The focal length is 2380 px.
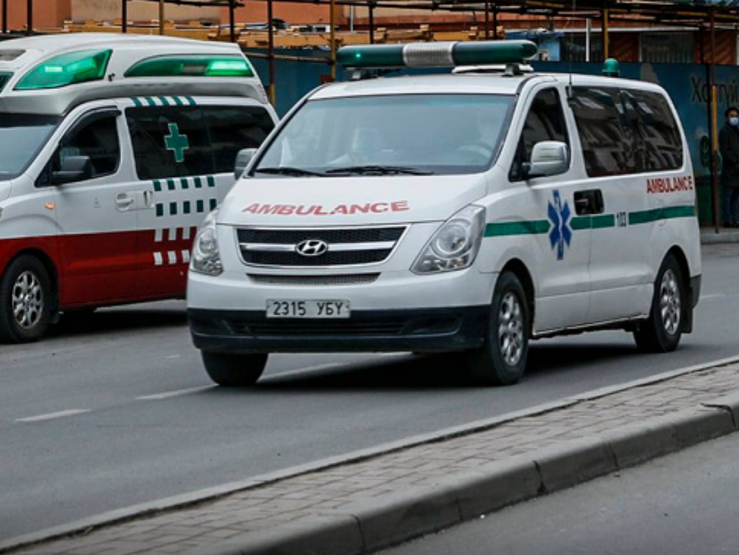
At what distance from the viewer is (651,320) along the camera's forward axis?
1600cm

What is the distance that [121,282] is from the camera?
1910 cm

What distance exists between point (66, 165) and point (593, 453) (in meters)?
9.08

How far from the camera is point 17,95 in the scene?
18841 mm

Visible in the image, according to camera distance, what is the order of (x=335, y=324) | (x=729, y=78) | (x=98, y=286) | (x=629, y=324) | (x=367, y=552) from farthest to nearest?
1. (x=729, y=78)
2. (x=98, y=286)
3. (x=629, y=324)
4. (x=335, y=324)
5. (x=367, y=552)

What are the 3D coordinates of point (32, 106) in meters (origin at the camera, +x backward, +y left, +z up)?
(-18.84, 2.67, 1.36)

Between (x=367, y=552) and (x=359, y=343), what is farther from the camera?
(x=359, y=343)

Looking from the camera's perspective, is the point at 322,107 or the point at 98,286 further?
the point at 98,286

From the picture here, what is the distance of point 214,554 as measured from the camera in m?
7.52

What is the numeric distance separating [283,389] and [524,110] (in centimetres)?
227

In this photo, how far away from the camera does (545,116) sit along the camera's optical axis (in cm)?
1487

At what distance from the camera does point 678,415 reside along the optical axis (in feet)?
37.1

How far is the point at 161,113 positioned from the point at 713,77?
60.1 ft

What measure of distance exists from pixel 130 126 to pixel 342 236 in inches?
239

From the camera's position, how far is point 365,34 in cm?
4940

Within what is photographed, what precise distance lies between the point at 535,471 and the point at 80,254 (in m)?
9.56

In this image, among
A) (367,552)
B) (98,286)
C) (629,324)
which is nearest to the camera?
(367,552)

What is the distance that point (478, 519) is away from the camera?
903 cm

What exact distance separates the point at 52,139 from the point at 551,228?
544 cm

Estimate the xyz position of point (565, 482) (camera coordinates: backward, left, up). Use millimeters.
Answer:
(-9830, -808, -841)

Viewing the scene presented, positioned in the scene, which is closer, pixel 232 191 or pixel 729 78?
pixel 232 191

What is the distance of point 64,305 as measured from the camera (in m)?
18.6

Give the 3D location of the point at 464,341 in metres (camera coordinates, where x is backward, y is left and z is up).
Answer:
(-13.49, -0.54, -0.36)
